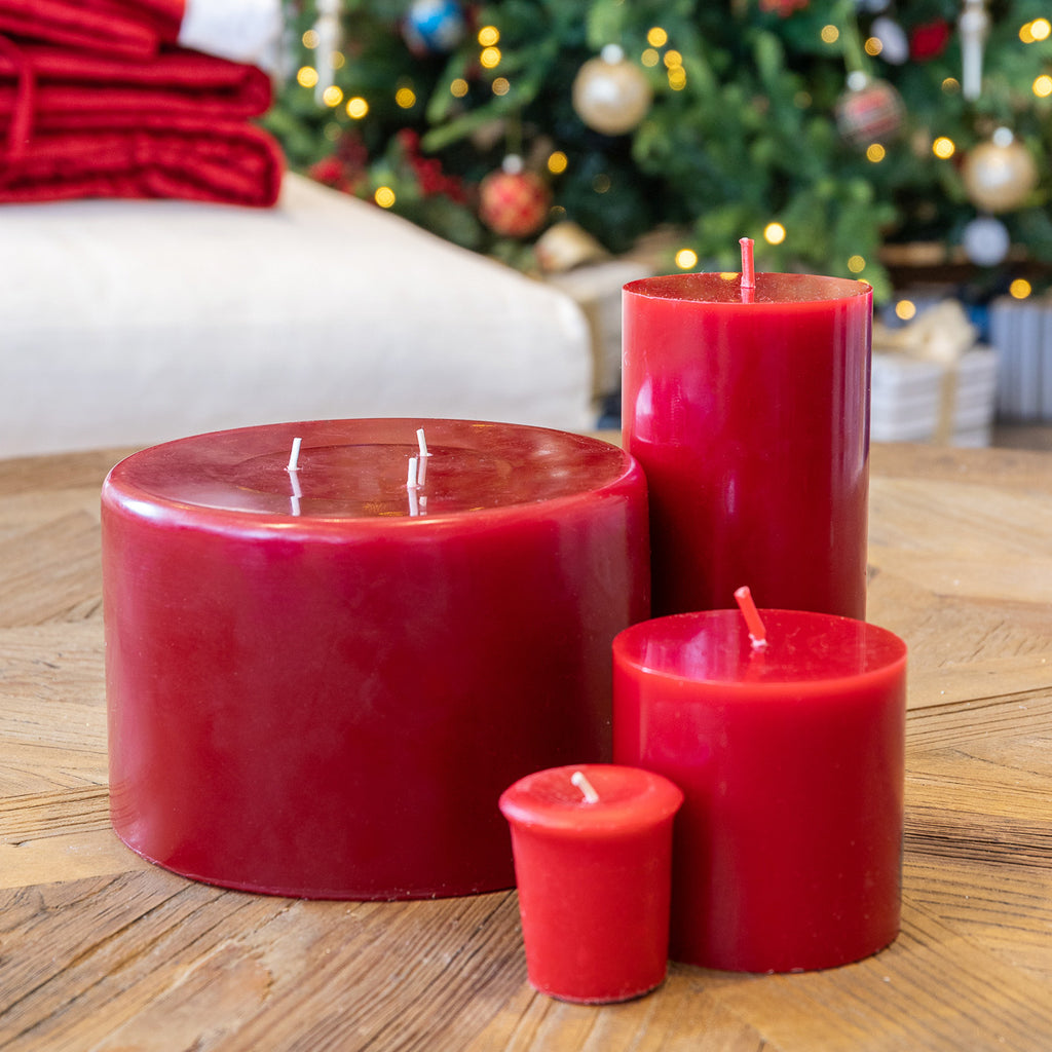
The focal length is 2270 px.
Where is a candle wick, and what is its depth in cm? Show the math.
Position in the image: (747, 270)
Edges: (746, 237), (748, 302)
Size in pixels = sqrt((748 - 746)**2 + (302 - 237)**2) = 65 px
Physical size ~ 2.0 cm
Depth = focal length * physical size / size in pixels = 2270 * 2.0 / 65 = 69.8 cm
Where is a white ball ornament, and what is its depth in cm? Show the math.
Position in the image: (611, 92)
Edges: (603, 48), (621, 134)
Size in pixels = sqrt((621 - 603)**2 + (134 - 48)**2) = 88 px
Physical size ~ 8.2 cm
Depth = focal length * physical size / size in pixels = 2270 * 8.2 / 88 = 211.5 cm
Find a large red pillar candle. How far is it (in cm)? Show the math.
Position in the image: (359, 647)
Edges: (111, 764), (645, 509)
Size in pixels = sqrt((645 - 111)**2 + (764 - 509)**2) = 592 px
Physical size ~ 17.2 cm
Depth = focal length * physical size / size in pixels = 2270 * 17.2 / 592 = 66.0 cm
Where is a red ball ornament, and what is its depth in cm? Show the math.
Position in the image: (514, 201)
Edges: (482, 180), (542, 222)
Size in pixels = sqrt((542 - 482)**2 + (222 - 180)**2) = 73 px
Physical size ~ 7.6 cm
Depth = focal length * physical size / size in pixels = 2270 * 7.6 / 73 = 236.3 cm
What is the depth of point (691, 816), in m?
0.615
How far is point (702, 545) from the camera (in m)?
0.710
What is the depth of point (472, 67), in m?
2.370
